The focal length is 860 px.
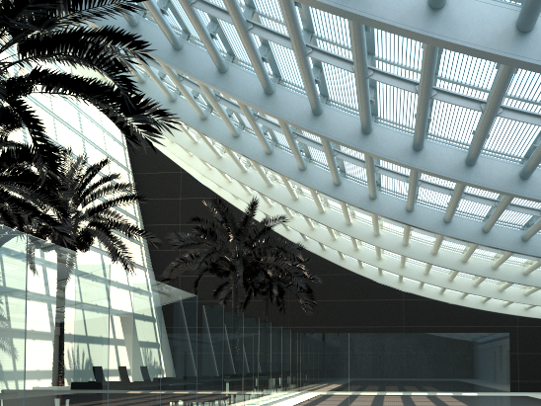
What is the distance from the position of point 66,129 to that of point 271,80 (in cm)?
1934

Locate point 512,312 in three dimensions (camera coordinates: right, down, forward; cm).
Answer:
(1086, 489, 3809)

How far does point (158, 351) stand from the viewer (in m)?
14.8

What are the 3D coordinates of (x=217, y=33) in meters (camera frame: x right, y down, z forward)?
(-0.90, -2.88, 15.35)

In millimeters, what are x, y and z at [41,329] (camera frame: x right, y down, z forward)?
(-2638, 1457, 9879)

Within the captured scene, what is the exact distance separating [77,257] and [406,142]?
265 inches

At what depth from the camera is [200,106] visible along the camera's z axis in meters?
21.8

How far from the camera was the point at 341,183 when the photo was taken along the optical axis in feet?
70.9

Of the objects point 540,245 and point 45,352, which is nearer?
point 45,352

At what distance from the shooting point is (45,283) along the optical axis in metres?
10.1

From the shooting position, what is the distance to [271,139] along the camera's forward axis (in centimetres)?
2218

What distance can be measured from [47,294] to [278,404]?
1720cm

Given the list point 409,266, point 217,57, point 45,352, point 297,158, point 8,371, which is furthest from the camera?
point 409,266

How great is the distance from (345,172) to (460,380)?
1870 centimetres

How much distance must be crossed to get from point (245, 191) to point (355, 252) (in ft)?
16.1

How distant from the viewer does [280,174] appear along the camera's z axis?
22065 millimetres

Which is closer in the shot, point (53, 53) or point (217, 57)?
point (53, 53)

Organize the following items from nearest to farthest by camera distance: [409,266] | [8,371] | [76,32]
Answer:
[8,371], [76,32], [409,266]

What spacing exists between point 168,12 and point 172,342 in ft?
19.2

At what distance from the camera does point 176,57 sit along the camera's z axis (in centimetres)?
1631

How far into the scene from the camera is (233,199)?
40.8 meters

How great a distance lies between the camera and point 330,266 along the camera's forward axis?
132 ft

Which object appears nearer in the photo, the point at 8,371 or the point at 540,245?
the point at 8,371
